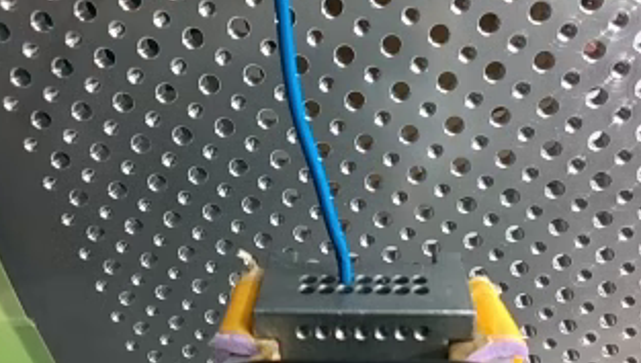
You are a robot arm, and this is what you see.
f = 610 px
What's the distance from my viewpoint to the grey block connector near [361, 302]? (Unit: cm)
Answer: 13.1 centimeters
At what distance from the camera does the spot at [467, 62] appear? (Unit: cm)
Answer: 25.7 centimeters
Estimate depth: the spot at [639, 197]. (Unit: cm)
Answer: 27.5 centimeters
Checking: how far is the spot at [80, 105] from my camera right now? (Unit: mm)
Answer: 285 millimeters
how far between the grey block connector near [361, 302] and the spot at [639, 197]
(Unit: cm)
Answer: 20.0 centimeters
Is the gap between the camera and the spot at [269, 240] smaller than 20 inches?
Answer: yes
